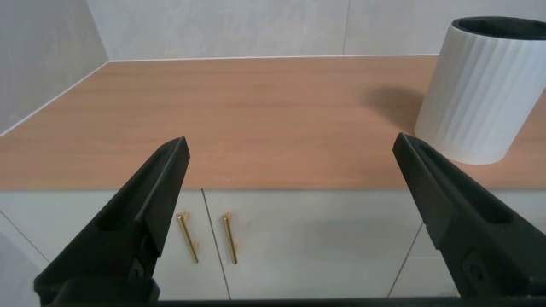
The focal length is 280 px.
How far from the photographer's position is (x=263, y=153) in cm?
48.8

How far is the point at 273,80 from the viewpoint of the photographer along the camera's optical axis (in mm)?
742

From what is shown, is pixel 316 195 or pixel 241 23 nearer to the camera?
pixel 316 195

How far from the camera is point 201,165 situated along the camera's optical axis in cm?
46.4

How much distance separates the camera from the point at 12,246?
0.586 meters

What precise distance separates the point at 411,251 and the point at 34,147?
0.773 meters

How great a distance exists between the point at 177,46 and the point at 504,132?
2.870 feet

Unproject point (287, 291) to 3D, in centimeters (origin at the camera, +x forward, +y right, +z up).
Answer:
(72.1, 4.0, -35.0)

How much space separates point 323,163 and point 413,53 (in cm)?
65.9

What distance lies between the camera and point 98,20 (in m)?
0.841

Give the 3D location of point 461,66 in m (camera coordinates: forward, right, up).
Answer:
(0.393, 0.270, 0.130)

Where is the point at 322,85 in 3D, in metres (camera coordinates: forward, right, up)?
(0.709, 0.126, 0.182)

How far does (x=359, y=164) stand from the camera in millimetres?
457

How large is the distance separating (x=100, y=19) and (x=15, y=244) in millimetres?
655

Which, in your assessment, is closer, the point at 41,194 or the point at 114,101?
the point at 41,194

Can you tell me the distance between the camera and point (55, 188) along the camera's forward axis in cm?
45.3

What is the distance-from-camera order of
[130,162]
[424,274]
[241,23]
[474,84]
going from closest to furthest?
[474,84] → [130,162] → [424,274] → [241,23]

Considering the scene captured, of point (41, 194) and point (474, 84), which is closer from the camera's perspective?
point (474, 84)

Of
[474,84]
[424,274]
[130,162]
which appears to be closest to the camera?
[474,84]

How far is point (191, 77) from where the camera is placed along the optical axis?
30.61 inches

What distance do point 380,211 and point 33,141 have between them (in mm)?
669

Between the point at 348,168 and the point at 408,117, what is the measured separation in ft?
0.736

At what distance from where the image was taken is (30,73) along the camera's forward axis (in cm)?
62.6
